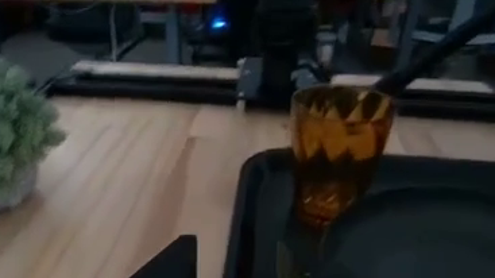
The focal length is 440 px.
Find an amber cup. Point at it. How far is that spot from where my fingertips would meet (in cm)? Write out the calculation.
Where the fingertips would meet: pixel (244, 262), depth ≈ 11.0 cm
Amber cup: pixel (325, 101), depth ≈ 40.2 cm
Forward = object depth - fingertip depth = 40.2 - 11.0 = 29.2 cm
Right of the fingertips ≈ 10.2 cm
Down from the fingertips ≈ -9.6 cm
Total distance = √(forward² + right² + down²) = √(29.2² + 10.2² + (-9.6)²) = 32.4 cm
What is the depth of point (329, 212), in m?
0.406
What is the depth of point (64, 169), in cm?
51.2
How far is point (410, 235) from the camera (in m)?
0.396
